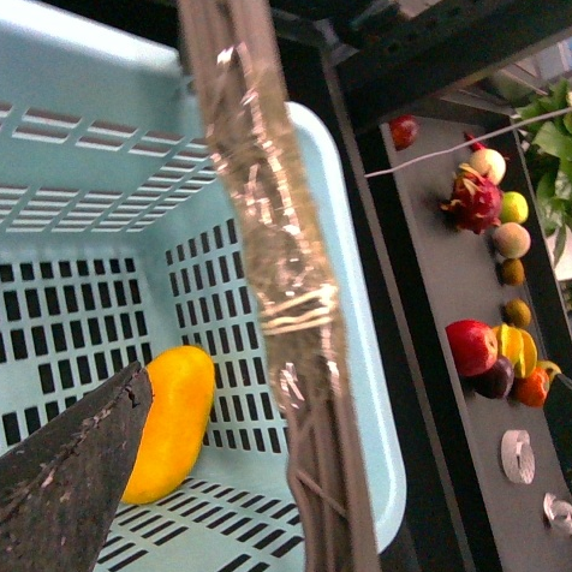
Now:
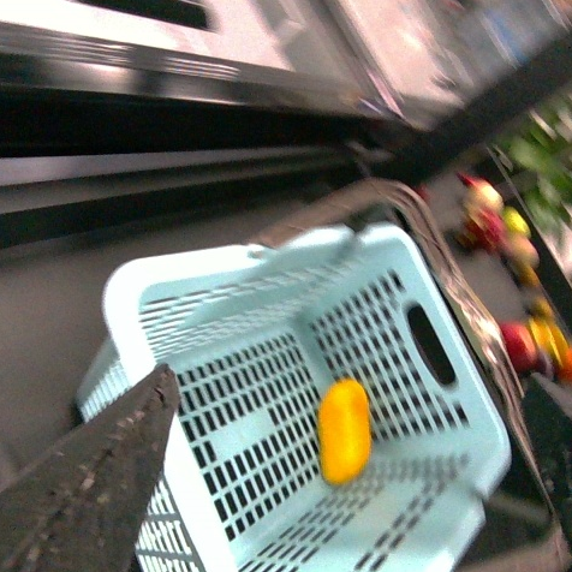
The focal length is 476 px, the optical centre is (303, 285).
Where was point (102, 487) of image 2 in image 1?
on the gripper
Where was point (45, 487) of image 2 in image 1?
on the gripper
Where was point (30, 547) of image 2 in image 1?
on the gripper
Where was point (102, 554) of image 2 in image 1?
on the gripper
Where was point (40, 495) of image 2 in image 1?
on the gripper
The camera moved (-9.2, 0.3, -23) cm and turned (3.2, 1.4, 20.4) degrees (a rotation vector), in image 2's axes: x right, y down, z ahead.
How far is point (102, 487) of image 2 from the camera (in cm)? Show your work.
In image 1: it moves with the camera, so can't triangulate
Depth ≈ 7.3 cm
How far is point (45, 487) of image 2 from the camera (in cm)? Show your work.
In image 1: it moves with the camera, so can't triangulate
Depth ≈ 6.4 cm
